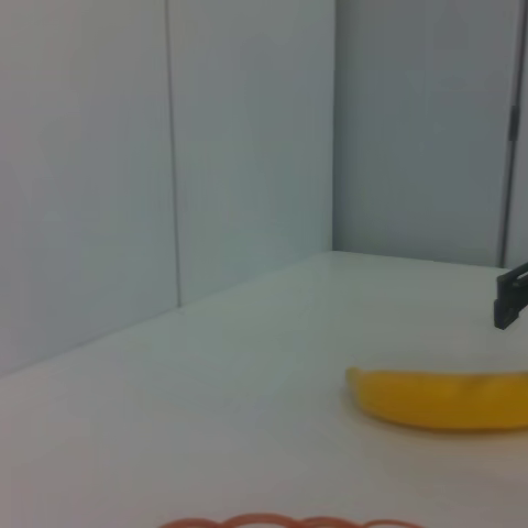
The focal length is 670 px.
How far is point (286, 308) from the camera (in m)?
0.74
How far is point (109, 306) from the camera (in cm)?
66.7
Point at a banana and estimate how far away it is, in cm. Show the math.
Location: (428, 400)
Edges: (459, 429), (460, 374)
Size in the image = √((460 − 459)² + (429 − 374)²) = 55 px
Real size ≈ 3.7 cm
Distance = focal length × real size ÷ size in the image = 670 × 3.7 ÷ 55 = 45.1 cm
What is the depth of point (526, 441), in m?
0.44
